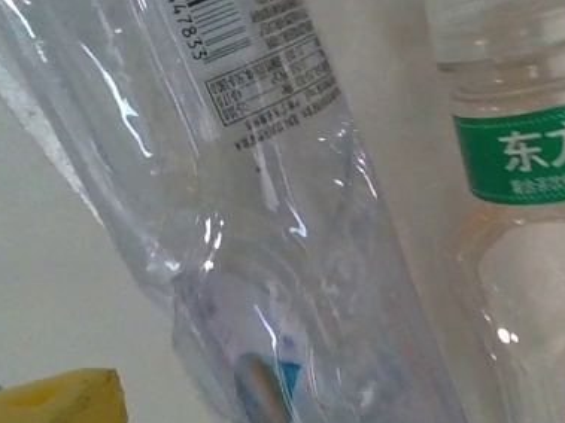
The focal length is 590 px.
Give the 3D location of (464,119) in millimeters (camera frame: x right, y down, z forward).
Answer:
(37, -19, 117)

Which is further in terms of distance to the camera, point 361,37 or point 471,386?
point 471,386

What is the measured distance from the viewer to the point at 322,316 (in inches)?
5.61

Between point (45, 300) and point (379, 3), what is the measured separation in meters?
0.117

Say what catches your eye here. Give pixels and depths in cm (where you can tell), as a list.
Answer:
- clear bottle [239, 219]
- green-collared bottle [553, 154]: 10.5 cm

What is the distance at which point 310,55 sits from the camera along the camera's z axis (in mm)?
117

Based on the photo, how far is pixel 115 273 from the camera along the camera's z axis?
16.2 centimetres

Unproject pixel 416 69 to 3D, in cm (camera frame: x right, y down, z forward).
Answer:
(3.4, -3.6, 14.4)

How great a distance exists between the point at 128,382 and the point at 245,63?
0.106 meters

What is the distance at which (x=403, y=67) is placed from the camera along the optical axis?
0.471 feet

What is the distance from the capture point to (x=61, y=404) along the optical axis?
8.1 centimetres

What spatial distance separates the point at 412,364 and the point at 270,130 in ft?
0.281

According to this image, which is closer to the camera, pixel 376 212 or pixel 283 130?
pixel 283 130

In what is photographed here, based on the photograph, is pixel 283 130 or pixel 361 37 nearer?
pixel 283 130

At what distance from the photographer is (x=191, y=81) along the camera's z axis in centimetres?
11.1

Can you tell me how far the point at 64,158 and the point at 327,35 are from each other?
0.238 feet

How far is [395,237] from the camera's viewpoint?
0.519ft

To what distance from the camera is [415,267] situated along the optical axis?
16.2 centimetres
